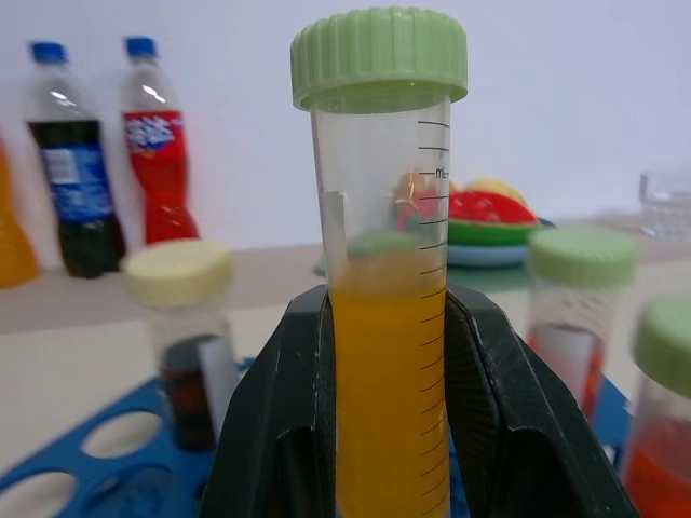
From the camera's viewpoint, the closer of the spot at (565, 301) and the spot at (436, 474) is the spot at (436, 474).
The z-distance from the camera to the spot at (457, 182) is 23.1in.
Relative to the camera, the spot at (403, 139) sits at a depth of 2.9in.
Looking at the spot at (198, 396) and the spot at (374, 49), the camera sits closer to the spot at (374, 49).
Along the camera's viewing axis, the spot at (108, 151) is 18.8in out.
